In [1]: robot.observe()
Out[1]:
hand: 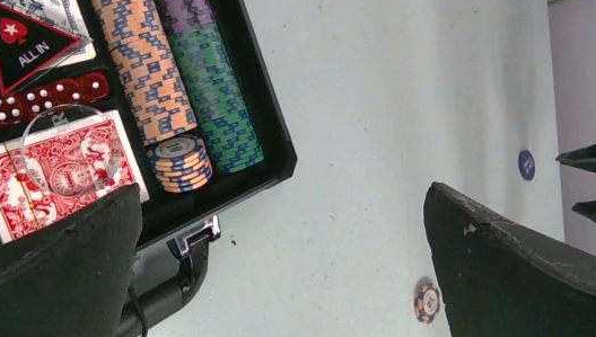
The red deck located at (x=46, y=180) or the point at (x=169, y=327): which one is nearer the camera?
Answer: the red deck located at (x=46, y=180)
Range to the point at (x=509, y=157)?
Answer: 73.2 centimeters
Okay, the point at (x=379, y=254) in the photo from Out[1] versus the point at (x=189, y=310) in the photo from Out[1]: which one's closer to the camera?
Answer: the point at (x=189, y=310) in the photo from Out[1]
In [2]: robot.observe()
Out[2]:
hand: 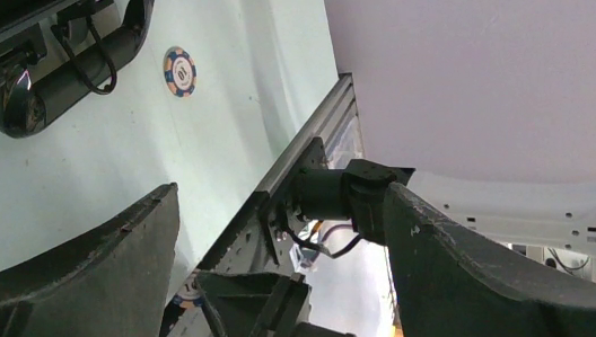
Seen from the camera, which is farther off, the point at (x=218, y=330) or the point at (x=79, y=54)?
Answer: the point at (x=218, y=330)
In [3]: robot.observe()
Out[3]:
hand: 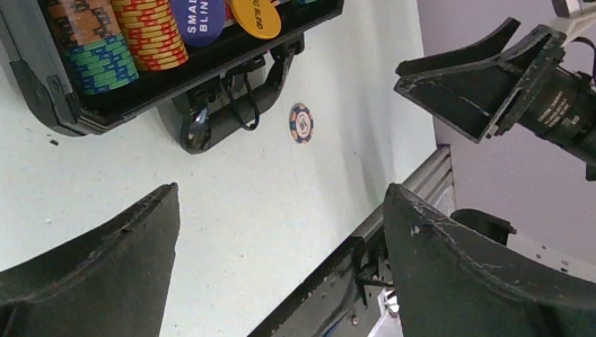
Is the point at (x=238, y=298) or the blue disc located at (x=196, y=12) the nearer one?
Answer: the blue disc located at (x=196, y=12)
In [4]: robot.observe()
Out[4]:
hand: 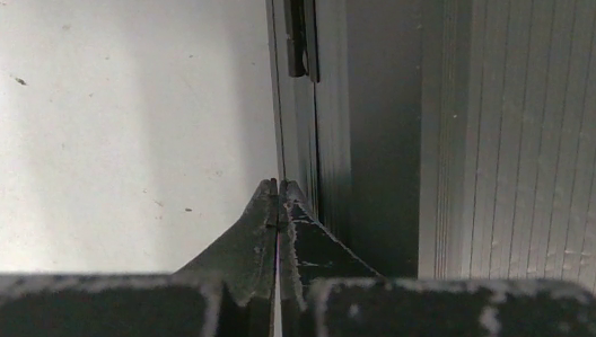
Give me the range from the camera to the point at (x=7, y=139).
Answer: 16.7 centimeters
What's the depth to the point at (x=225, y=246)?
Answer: 9.5 centimeters
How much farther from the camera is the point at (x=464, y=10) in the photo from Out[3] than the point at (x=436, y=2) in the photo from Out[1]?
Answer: 16.1 centimeters
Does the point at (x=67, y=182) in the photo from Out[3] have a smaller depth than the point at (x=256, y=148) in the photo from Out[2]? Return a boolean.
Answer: true
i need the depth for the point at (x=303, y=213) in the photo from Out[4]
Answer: 11.3 centimeters
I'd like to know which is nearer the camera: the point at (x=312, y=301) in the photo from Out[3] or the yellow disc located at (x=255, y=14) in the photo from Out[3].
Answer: the yellow disc located at (x=255, y=14) in the photo from Out[3]
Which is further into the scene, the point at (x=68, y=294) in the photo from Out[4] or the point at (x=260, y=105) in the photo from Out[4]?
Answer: the point at (x=260, y=105) in the photo from Out[4]
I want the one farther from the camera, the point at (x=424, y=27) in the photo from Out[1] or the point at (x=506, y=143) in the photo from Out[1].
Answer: the point at (x=506, y=143) in the photo from Out[1]
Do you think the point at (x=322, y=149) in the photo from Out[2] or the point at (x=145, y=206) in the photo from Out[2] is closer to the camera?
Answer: the point at (x=145, y=206) in the photo from Out[2]
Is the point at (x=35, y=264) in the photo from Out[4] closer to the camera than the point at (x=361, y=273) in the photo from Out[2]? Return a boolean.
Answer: true
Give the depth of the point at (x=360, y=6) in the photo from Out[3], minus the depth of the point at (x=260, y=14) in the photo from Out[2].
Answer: 8.5 centimeters
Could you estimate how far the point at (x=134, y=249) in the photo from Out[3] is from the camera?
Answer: 10.3 centimeters
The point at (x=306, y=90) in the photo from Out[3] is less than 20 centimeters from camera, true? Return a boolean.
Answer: false
